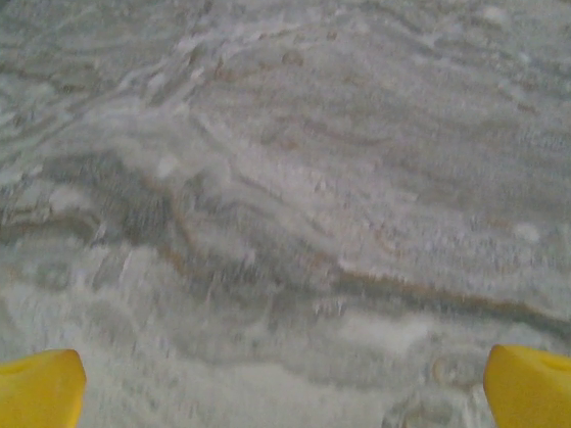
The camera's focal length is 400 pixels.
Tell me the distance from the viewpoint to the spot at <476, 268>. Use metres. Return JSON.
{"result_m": 0.173}
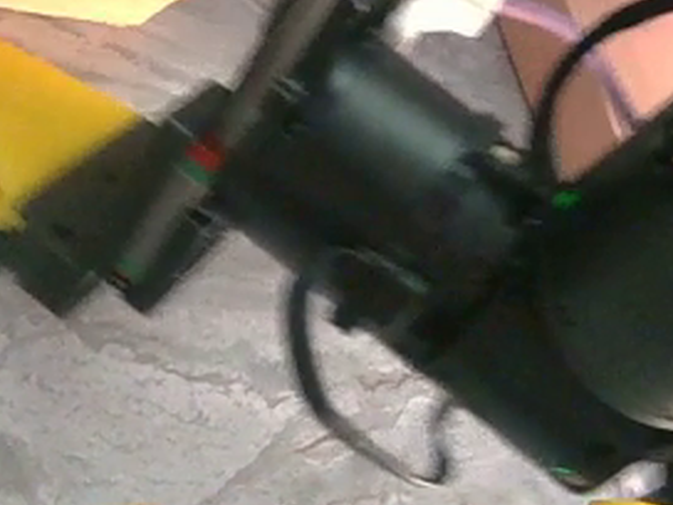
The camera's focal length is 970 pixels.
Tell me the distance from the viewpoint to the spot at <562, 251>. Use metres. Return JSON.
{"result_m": 0.177}
